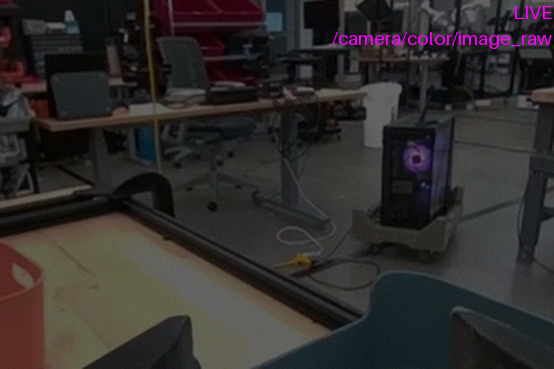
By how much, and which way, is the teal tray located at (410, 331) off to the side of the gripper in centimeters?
right: 9.2 cm
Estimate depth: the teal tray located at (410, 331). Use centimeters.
about 37.8 cm
